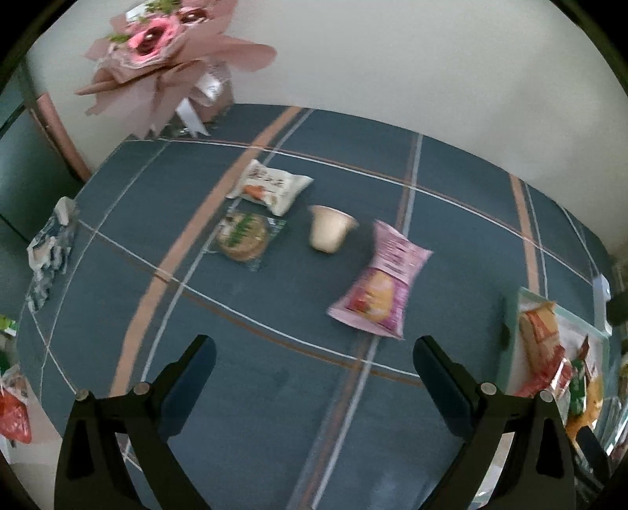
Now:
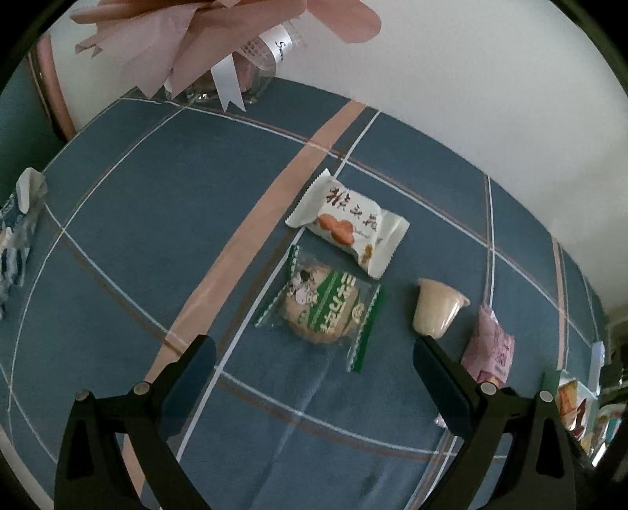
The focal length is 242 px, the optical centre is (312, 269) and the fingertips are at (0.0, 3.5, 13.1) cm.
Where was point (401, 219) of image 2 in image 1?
[306, 177]
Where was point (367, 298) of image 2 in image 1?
[268, 226]
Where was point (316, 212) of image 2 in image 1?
[242, 185]
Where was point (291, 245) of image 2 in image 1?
[230, 209]
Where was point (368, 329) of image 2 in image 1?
[271, 245]
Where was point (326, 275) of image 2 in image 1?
[242, 217]
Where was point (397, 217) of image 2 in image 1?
[303, 177]
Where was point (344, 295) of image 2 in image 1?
[251, 225]
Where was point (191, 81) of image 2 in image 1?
[166, 123]
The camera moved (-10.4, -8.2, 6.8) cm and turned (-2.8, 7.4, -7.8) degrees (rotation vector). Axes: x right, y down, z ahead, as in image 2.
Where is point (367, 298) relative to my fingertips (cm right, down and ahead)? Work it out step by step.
Match in image 1: (268, 226)
Lens distortion: small
Corrected for the turn = (268, 226) rotated by (2.8, -7.4, 7.8) degrees = (242, 204)
Parallax in x = 242 − 367 = -125 px
Pixels from centre = 242 − 312 = -70 px
Depth = (focal length × move right − pixels from centre × move ahead) / parallax = (242 × (-10.4) − (-70) × 6.8) / (-125) = (-2516.8 − (-476)) / (-125) = -2040.8 / (-125) = 16.3 cm
Right of the camera = (x − centre x) × depth / focal length = (367 − 312) × 16.3 / 242 = 3.7 cm
Down from the camera = (y − centre y) × depth / focal length = (298 − 269) × 16.3 / 242 = 2.0 cm
Offset = (right, down, depth) − fingertips = (3.7, 2.0, 16.3) − (0.0, 3.5, 13.1) = (3.7, -1.5, 3.2) cm
Between the fingers? no
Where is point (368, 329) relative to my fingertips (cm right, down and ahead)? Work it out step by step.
Match in image 1: (271, 245)
Lens distortion: small
Corrected for the turn = (271, 245) rotated by (2.8, -7.4, 7.8) degrees = (242, 224)
Parallax in x = 242 − 368 = -126 px
Pixels from centre = 242 − 312 = -70 px
Depth = (focal length × move right − pixels from centre × move ahead) / parallax = (242 × (-10.4) − (-70) × 6.8) / (-126) = (-2516.8 − (-476)) / (-126) = -2040.8 / (-126) = 16.2 cm
Right of the camera ≈ 3.9 cm
Down from the camera ≈ 4.2 cm
Offset = (right, down, depth) − fingertips = (3.9, 4.2, 16.2) − (0.0, 3.5, 13.1) = (3.9, 0.7, 3.1) cm
Between the fingers? no
